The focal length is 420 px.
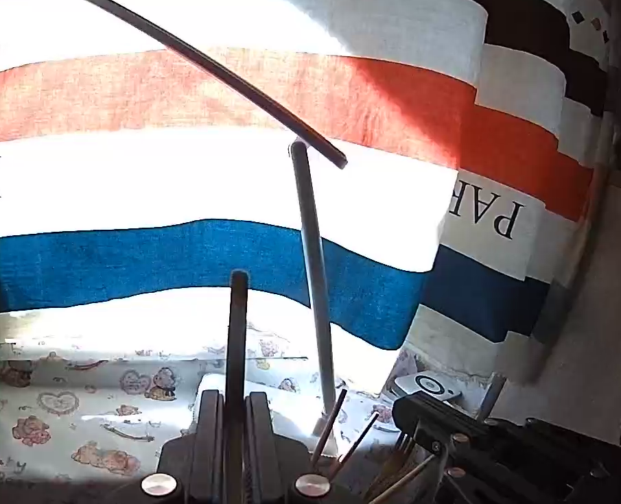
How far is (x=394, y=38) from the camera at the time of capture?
263 millimetres

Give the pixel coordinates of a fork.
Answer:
(400, 445)

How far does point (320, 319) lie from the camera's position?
1.031ft

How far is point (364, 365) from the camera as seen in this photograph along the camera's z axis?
32.7 centimetres

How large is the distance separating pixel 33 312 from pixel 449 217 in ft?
1.263

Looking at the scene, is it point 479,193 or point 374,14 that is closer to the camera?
point 374,14

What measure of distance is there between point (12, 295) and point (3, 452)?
132 mm

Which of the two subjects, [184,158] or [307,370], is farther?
[307,370]

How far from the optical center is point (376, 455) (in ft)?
1.248

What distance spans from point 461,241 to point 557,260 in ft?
0.456

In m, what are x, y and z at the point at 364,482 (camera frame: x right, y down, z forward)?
(0.065, 0.232, 0.385)

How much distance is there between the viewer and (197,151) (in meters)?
0.309

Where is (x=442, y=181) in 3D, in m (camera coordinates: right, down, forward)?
(0.096, -0.051, 0.292)

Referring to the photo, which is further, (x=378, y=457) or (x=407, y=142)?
(x=378, y=457)

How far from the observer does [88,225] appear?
29.5 centimetres

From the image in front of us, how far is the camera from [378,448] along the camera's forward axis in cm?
38.1

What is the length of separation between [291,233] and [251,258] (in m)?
0.044

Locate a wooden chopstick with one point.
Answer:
(237, 330)

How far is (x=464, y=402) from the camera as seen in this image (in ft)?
1.667
